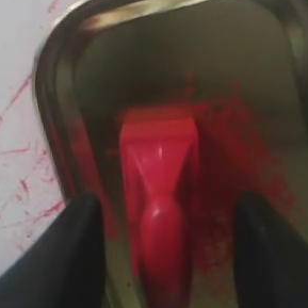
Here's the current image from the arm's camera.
At what distance from the camera does the red stamp @ <159, 163> appear? Round it. Tell me briefly.
Somewhere near 12 centimeters.
Which of point <7, 40> and point <304, 265> is at the greater distance from the camera? Answer in a sentence.
Point <7, 40> is further.
How distant is point <247, 223> from point <57, 114>? Round it. Tell me briefly.
Around 7 centimeters, point to point.
